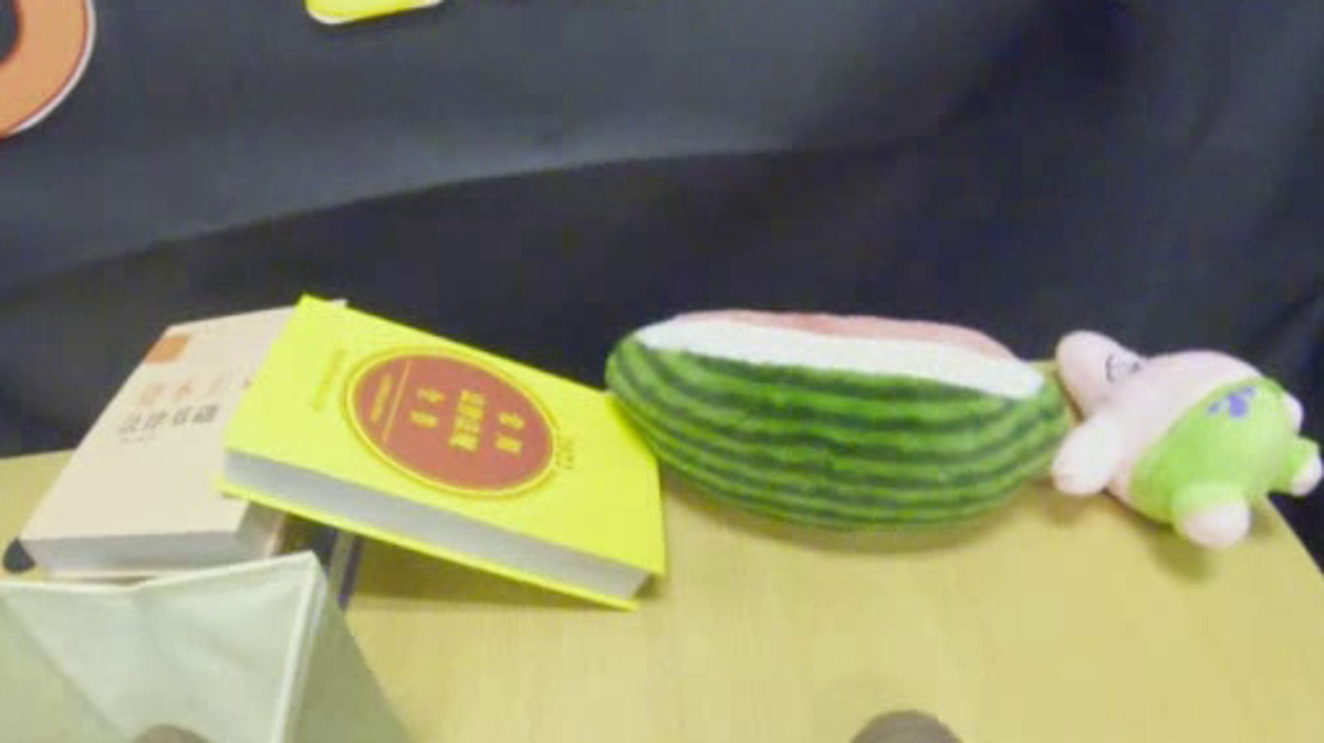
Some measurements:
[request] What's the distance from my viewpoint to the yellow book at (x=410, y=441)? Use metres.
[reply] 0.476 metres
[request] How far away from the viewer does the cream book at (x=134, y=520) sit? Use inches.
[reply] 17.7 inches
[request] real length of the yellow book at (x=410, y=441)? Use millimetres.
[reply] 262 millimetres
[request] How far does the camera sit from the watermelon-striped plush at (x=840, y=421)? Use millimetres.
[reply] 444 millimetres
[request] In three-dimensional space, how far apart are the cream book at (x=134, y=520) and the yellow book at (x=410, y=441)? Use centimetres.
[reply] 17.3 centimetres
